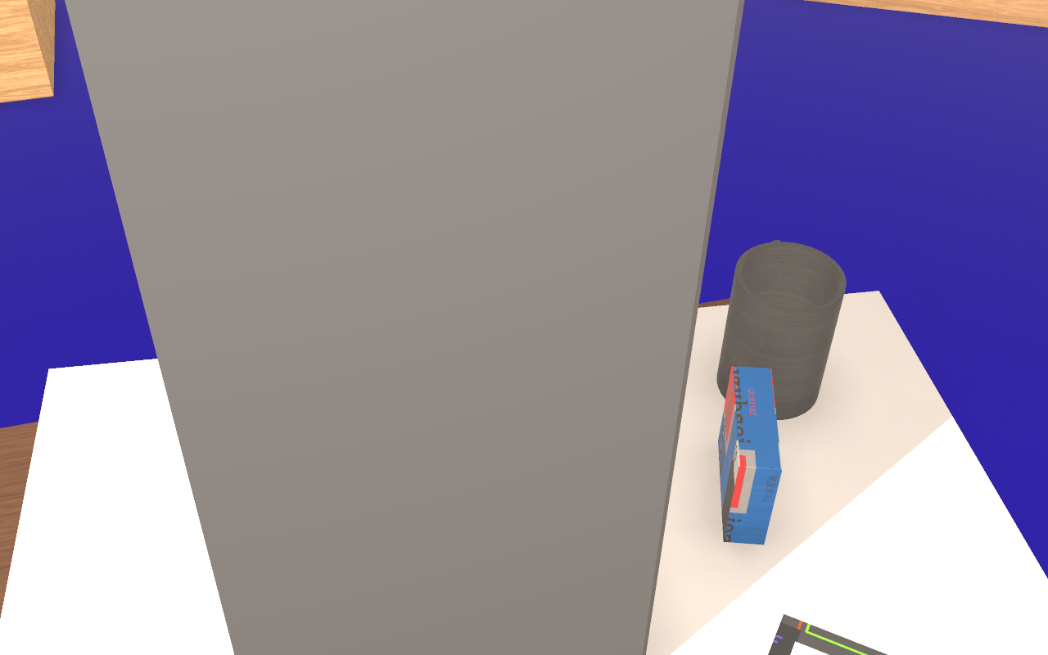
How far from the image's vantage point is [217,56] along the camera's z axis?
1.280 ft

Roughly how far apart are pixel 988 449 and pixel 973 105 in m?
1.14

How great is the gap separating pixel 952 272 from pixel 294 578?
204.8cm

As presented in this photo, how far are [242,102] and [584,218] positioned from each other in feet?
0.44

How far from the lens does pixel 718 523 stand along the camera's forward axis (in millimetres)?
777

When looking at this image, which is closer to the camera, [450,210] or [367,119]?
[367,119]

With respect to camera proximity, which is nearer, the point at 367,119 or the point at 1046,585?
the point at 367,119

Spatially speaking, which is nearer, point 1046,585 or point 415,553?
point 415,553

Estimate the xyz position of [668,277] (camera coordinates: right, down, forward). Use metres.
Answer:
(0.059, -0.020, 0.485)

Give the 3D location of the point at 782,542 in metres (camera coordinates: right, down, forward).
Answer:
(0.165, 0.138, 0.767)

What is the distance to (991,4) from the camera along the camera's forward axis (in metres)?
3.13

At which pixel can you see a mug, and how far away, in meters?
(780,327), 0.790 meters

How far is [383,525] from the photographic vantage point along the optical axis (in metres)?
0.56

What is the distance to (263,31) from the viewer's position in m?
0.39

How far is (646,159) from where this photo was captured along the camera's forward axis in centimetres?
44.4

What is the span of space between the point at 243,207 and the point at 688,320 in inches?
7.45

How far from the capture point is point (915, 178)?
261.0 centimetres

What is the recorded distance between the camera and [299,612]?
1.954 ft
